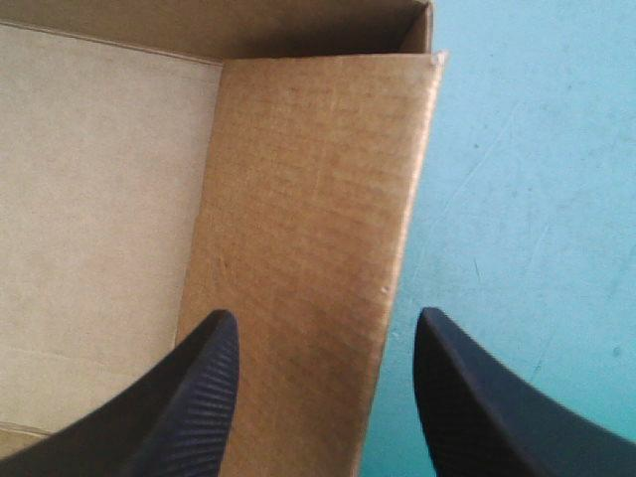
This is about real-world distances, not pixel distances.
**I want to know how far the point at [418, 232] is from the point at [18, 287].**
0.181 metres

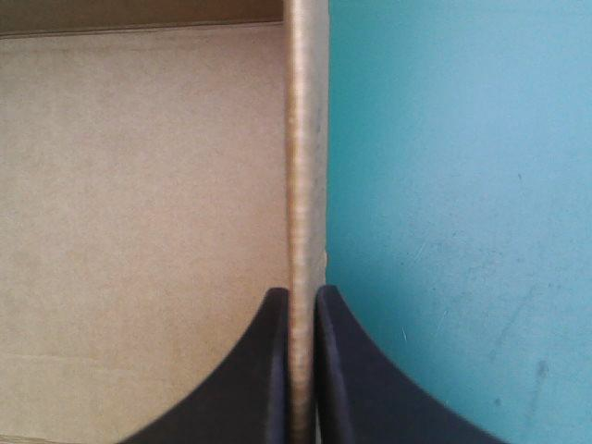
**I want to know how far the point at [468, 298] is from the teal-green cover near [463, 184].**
0.095 metres

